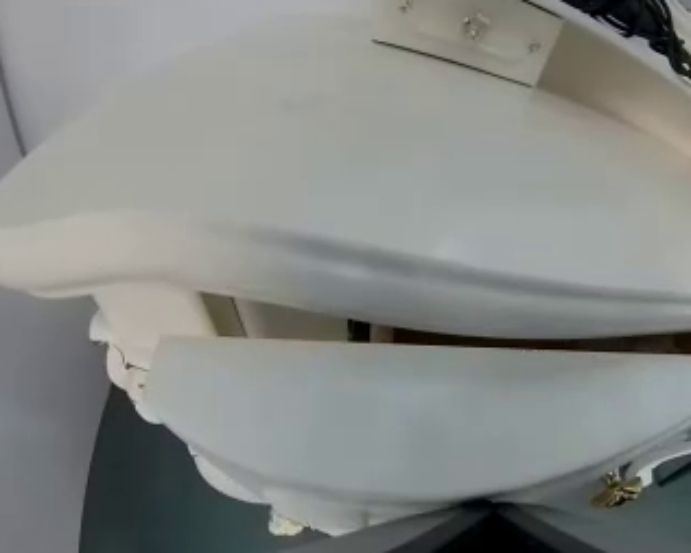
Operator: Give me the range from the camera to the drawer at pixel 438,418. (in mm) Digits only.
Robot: 96
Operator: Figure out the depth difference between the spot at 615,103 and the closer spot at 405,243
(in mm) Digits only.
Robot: 257
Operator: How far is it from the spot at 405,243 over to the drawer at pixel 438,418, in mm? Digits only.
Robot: 56
